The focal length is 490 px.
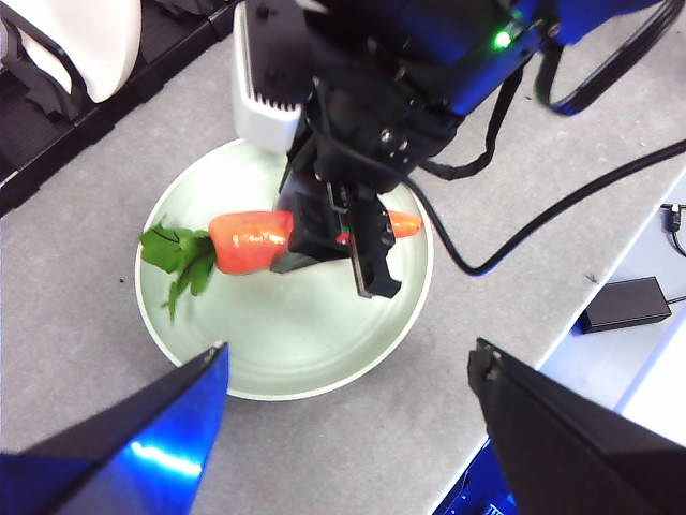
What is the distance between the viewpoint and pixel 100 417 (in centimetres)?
9.0

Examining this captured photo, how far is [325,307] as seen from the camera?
334 millimetres

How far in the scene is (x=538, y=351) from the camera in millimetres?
319

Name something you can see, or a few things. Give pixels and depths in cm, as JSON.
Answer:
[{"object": "rack", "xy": [64, 119], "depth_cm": 39.9}, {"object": "black adapter", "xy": [627, 304], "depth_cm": 109.3}, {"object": "cream-white plate", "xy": [98, 44], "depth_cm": 38.0}, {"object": "carrot", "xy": [249, 239], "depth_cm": 29.6}]

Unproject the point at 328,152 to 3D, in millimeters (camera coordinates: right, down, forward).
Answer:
(-11, -50, 230)

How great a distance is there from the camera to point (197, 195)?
37.2 centimetres

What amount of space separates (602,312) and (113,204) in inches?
40.85

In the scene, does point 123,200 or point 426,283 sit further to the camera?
point 123,200

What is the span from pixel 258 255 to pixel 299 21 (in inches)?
6.07

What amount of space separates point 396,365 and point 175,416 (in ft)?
0.768

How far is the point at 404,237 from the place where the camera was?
339mm

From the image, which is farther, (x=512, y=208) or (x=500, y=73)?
(x=512, y=208)

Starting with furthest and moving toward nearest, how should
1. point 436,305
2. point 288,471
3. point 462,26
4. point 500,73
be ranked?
1. point 436,305
2. point 288,471
3. point 500,73
4. point 462,26

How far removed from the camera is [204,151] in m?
0.400

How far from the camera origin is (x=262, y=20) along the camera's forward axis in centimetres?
17.8

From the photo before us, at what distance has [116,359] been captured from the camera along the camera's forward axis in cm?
32.8

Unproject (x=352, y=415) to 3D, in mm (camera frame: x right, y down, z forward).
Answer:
(1, 99, 307)

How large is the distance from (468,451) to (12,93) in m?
0.469
